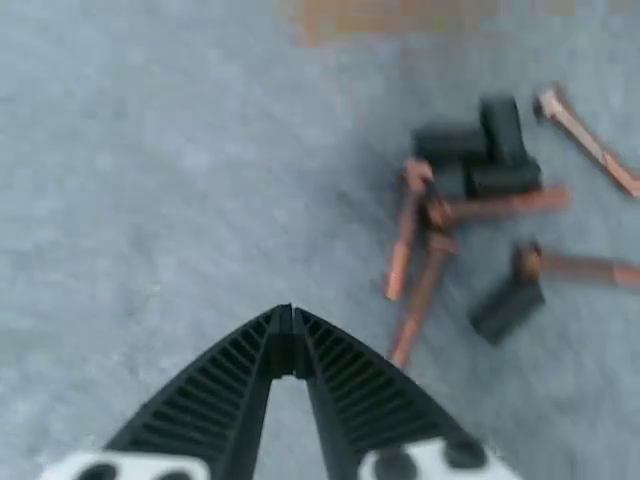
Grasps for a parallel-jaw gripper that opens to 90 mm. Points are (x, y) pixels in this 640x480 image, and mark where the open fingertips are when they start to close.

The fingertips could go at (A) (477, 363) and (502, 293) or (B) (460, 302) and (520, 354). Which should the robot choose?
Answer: B

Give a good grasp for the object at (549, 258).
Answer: [[487, 276], [550, 320]]

